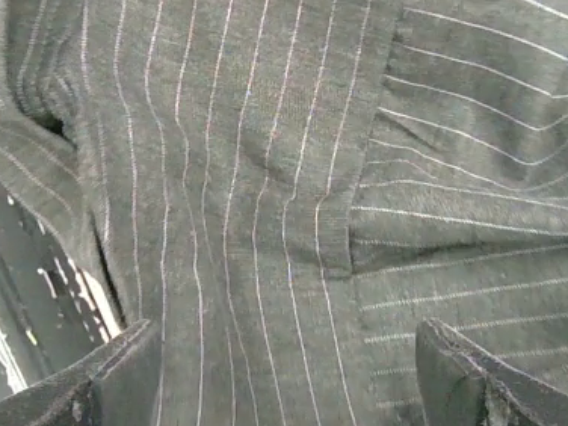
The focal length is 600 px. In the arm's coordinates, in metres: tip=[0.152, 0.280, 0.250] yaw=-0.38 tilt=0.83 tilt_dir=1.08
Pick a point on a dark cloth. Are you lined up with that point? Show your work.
Dark cloth: pixel (331, 123)
Going straight down, the gripper lands at: (272, 303)
Error right in the picture ≈ 0.022 m
Error up in the picture ≈ 0.061 m
Picture right, in the arm's axes = (cos(yaw), sin(yaw)) = (cos(-0.38), sin(-0.38)) = (0.929, -0.371)
Picture up, in the arm's axes = (-sin(yaw), cos(yaw)) = (0.371, 0.929)
Move = error right · picture right + error up · picture up = 0.022 · (0.929, -0.371) + 0.061 · (0.371, 0.929) = (0.043, 0.049) m
New position = tip + move = (0.152, 0.280) + (0.043, 0.049) = (0.195, 0.329) m
Distance to move = √(0.043² + 0.049²) = 0.065 m
Lined up (within 0.02 m)? 0.065 ≥ 0.02, so no
